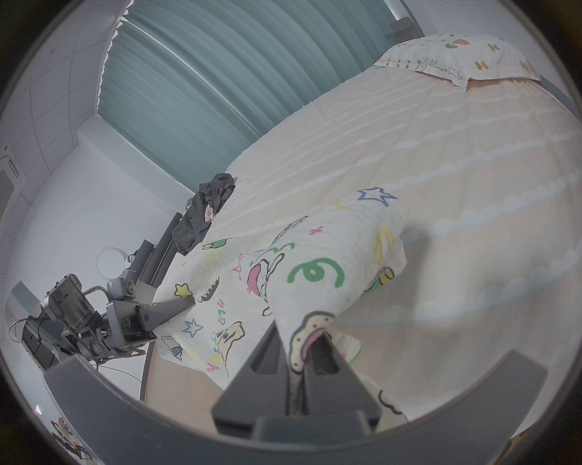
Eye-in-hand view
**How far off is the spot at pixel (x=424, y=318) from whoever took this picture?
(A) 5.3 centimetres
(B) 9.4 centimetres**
(B) 9.4 centimetres

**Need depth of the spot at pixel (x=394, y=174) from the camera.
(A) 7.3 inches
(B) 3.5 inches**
(A) 7.3 inches

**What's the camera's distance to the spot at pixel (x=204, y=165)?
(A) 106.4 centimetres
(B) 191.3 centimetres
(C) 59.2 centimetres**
(B) 191.3 centimetres

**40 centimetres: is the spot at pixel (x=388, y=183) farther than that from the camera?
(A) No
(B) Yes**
(A) No

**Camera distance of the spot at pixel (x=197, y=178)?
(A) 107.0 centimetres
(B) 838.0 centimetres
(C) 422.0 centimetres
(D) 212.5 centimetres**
(D) 212.5 centimetres

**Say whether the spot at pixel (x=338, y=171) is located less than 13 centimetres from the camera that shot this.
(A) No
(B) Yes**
(A) No

